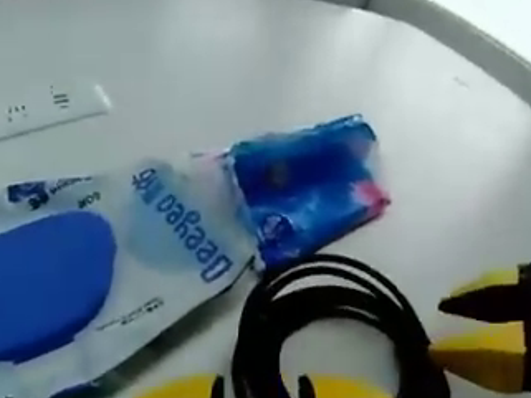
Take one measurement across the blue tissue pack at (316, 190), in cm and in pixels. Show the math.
Real span ~ 7.4 cm
Endpoints: (297, 132), (333, 240)
Apparent span = sqrt((333 - 297)**2 + (240 - 132)**2) = 114 px
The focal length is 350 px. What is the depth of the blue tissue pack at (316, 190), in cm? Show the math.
Depth = focal length * real span / apparent span = 350 * 7.4 / 114 = 22.7 cm
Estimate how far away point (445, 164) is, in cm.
36.1
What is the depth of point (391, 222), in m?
0.260
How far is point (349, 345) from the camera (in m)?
0.177
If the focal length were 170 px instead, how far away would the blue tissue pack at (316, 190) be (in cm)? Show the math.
Depth = focal length * real span / apparent span = 170 * 7.4 / 114 = 11.0 cm
